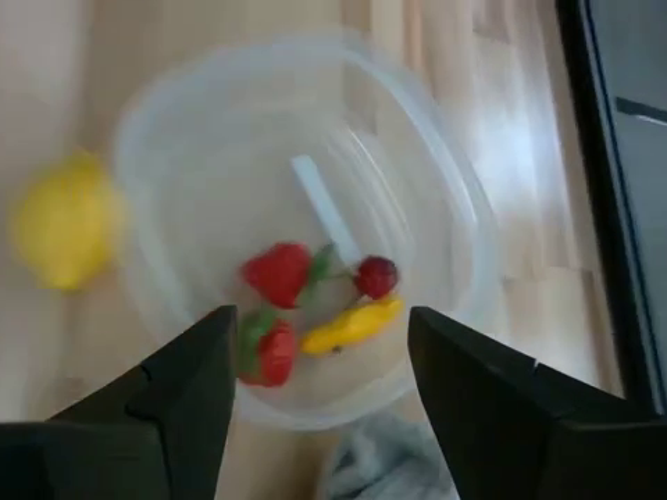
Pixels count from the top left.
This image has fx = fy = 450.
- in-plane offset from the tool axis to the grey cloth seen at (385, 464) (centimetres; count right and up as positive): (2.9, -9.8)
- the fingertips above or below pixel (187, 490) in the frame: above
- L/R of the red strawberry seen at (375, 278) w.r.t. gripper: right
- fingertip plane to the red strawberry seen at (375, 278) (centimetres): 11.4
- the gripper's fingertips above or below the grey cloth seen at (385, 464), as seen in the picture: above
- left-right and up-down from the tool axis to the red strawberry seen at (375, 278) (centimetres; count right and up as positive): (3.2, -3.9)
